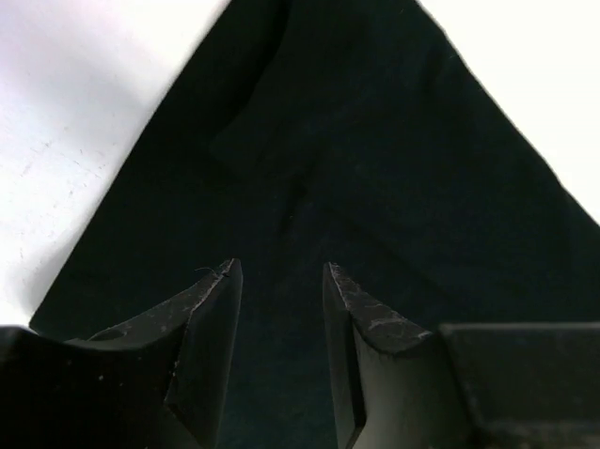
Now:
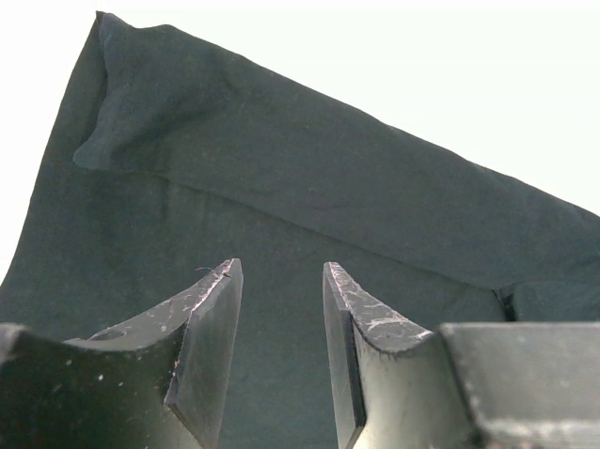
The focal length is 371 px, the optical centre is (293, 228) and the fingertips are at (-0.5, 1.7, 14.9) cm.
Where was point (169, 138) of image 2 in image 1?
[326, 136]
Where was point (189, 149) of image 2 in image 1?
[342, 156]
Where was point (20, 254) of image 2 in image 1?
[88, 239]
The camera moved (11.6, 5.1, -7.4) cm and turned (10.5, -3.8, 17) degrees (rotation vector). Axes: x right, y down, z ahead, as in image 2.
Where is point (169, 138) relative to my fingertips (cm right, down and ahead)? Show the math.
In image 1: (326, 136)
Lens distortion: small
With the camera's turn undone = (326, 136) rotated by (-10.5, 3.8, -17) degrees = (331, 196)
Shift in x = 331 - 169 = 162 px
Pixels from centre = 331 - 293 = 38 px
Depth = (focal length * move right - pixels from centre * move ahead) / shift = (371 * 11.6 - 38 * (-7.4)) / 162 = (4303.6 - (-281.2)) / 162 = 4584.8 / 162 = 28.3 cm
Right of the camera = (x - centre x) * depth / focal length = (169 - 293) * 28.3 / 371 = -9.5 cm
Down from the camera = (y - centre y) * depth / focal length = (138 - 228) * 28.3 / 371 = -6.9 cm
From the fingertips = (right, down, depth) - fingertips = (-9.5, -6.9, 28.3) - (-0.5, 1.7, 14.9) = (-9.0, -8.6, 13.4) cm
Between the fingers? no
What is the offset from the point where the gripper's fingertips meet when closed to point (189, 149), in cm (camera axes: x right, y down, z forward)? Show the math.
In image 1: (342, 156)
Lens distortion: small
With the camera's turn undone = (342, 156) rotated by (-10.5, 3.8, -17) degrees = (353, 209)
Shift in x = 353 - 189 = 164 px
Pixels from centre = 353 - 293 = 60 px
Depth = (focal length * move right - pixels from centre * move ahead) / shift = (371 * 11.6 - 60 * (-7.4)) / 164 = (4303.6 - (-444)) / 164 = 4747.6 / 164 = 28.9 cm
Right of the camera = (x - centre x) * depth / focal length = (189 - 293) * 28.9 / 371 = -8.1 cm
Down from the camera = (y - centre y) * depth / focal length = (149 - 228) * 28.9 / 371 = -6.2 cm
From the fingertips = (right, down, depth) - fingertips = (-8.1, -6.2, 28.9) - (-0.5, 1.7, 14.9) = (-7.6, -7.9, 14.0) cm
Between the fingers? no
